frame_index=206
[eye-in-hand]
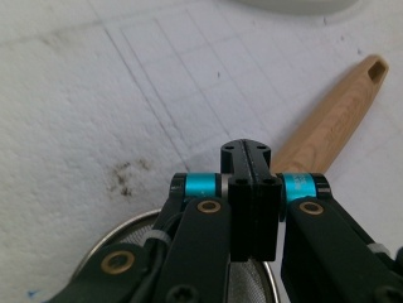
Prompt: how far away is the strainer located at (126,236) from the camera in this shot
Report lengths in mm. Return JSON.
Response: {"answer_mm": 101}

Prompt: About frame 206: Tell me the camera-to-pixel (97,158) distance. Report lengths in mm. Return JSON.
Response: {"answer_mm": 113}

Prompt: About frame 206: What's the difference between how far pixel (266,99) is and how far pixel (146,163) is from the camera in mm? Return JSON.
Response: {"answer_mm": 27}

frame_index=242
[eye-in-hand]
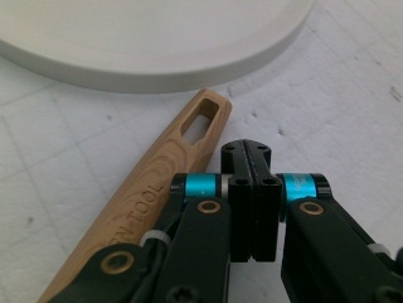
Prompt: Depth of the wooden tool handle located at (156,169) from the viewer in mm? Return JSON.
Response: {"answer_mm": 94}

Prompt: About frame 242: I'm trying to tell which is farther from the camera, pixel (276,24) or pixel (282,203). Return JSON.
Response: {"answer": "pixel (276,24)"}

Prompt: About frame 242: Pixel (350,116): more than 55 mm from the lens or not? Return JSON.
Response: {"answer": true}

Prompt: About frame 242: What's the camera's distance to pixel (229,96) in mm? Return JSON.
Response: {"answer_mm": 129}

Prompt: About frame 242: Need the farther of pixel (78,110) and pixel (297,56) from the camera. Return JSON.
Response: {"answer": "pixel (297,56)"}

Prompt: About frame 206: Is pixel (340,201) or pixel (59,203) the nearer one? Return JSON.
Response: {"answer": "pixel (59,203)"}

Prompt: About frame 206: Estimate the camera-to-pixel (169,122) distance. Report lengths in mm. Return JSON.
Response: {"answer_mm": 126}

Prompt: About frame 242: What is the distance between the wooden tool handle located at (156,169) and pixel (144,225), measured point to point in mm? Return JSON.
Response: {"answer_mm": 21}

